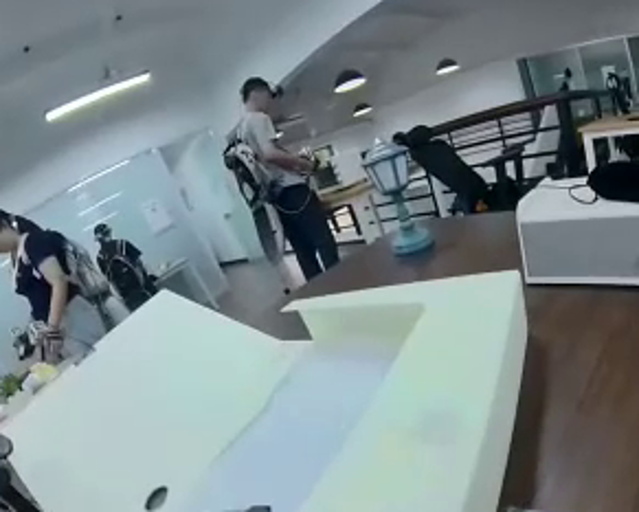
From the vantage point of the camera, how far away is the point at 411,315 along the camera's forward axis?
0.198 meters

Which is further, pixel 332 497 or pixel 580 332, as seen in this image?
pixel 580 332

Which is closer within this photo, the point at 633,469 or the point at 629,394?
the point at 633,469

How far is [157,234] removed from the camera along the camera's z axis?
15.226 feet

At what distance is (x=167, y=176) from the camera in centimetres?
480.2

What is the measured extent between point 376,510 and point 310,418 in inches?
3.97

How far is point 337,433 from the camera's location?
0.527ft

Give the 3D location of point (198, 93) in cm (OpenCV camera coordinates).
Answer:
(-179.9, -243.7, 492.3)

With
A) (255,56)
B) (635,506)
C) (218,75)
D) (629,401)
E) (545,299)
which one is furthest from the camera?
(218,75)

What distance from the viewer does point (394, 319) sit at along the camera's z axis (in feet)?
0.691

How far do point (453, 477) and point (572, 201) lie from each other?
301 millimetres

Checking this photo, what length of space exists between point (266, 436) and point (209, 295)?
4.607 metres

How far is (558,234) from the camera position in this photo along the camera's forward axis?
262 mm

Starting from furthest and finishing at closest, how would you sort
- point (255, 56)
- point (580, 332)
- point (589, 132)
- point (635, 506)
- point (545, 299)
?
point (255, 56) > point (589, 132) > point (545, 299) > point (580, 332) > point (635, 506)

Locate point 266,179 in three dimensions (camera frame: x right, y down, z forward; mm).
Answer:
(-367, -537, 2395)

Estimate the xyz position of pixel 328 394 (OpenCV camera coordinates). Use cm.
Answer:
(0.4, 8.6, 19.6)

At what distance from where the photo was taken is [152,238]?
459.0 cm

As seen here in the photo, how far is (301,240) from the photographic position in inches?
100.21

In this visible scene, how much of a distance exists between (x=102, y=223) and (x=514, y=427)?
5167mm

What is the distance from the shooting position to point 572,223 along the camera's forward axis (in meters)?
0.250

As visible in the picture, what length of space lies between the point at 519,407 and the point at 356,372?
0.362ft

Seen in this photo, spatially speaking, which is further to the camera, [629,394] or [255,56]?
[255,56]

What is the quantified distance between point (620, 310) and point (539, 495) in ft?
0.604
